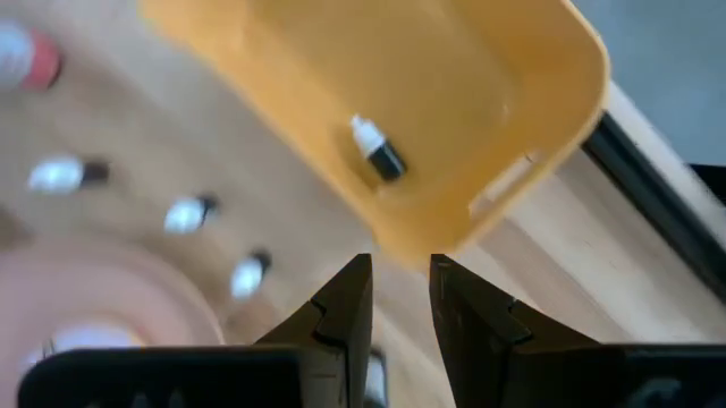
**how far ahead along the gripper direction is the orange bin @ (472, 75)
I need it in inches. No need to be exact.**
6

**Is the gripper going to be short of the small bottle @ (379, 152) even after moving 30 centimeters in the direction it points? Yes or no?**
no

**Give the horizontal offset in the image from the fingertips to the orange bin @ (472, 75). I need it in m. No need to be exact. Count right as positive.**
+0.06

